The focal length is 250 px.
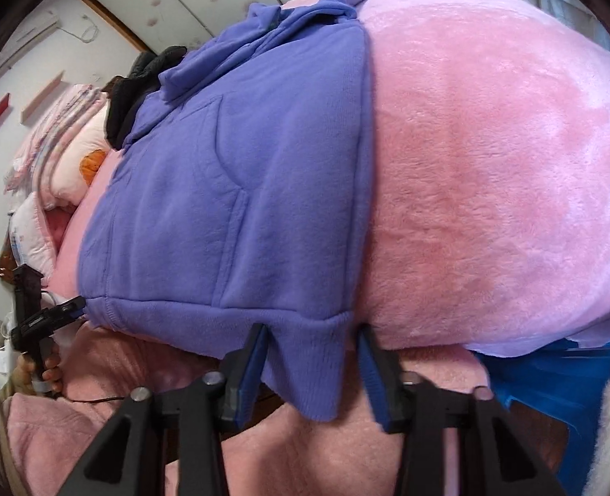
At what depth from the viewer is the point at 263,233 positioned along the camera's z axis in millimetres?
112

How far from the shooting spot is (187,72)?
0.824 ft

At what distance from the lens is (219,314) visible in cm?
11.9

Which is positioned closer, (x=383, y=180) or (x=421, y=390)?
(x=421, y=390)

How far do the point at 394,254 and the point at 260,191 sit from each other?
7.1 cm

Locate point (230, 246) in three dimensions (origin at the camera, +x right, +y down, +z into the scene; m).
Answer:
(-0.038, -0.001, 0.124)

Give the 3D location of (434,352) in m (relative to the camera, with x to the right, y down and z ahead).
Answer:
(0.060, 0.048, 0.098)

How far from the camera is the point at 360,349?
0.10m

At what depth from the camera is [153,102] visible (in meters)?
0.42

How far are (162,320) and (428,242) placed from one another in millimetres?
159

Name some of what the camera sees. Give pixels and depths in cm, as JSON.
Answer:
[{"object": "purple hoodie", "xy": [228, 207], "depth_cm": 12.9}, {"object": "black garment", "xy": [141, 84], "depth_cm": 44.0}, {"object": "pink blanket", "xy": [495, 166], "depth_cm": 7.8}]

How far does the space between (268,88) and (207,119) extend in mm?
57

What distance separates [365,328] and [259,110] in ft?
0.47

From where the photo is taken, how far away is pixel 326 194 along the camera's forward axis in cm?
10.0

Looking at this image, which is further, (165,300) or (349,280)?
(165,300)

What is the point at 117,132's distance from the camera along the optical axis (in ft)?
1.68

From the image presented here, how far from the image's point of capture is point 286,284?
4.19 inches
